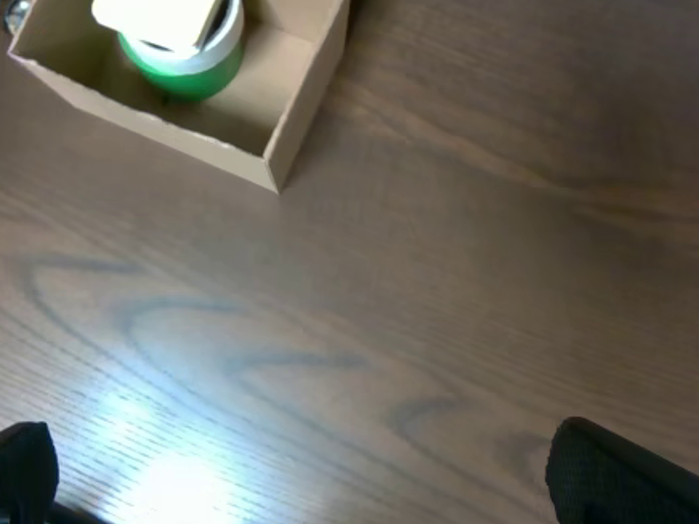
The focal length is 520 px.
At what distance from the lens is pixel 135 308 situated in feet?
1.352

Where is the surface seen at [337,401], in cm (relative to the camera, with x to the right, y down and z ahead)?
(-1.0, 11.2, 41.7)

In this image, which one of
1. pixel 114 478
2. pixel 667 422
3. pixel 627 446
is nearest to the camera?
pixel 627 446

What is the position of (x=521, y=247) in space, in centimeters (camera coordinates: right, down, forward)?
(13.8, -1.2, 43.6)

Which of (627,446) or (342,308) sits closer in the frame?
(627,446)

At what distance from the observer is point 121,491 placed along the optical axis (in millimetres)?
400

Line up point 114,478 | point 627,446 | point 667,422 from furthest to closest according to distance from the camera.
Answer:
point 667,422, point 114,478, point 627,446

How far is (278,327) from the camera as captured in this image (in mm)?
419

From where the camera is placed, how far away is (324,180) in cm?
43.0

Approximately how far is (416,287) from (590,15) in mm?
272

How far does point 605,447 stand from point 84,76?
1.482 ft

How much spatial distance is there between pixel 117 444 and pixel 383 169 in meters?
0.313

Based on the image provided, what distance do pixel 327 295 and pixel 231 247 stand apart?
88 millimetres

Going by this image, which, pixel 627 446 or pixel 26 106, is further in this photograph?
pixel 26 106

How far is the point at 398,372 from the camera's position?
1.384 ft

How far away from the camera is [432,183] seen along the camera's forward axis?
0.436 m

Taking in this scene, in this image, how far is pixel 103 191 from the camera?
41.8cm

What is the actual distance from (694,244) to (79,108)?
519mm

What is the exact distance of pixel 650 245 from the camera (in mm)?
443

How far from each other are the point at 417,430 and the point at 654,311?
21.2cm

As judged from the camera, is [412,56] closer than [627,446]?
No

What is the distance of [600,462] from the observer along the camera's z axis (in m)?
0.083

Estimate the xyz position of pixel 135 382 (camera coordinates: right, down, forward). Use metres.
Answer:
(-0.175, 0.098, 0.408)
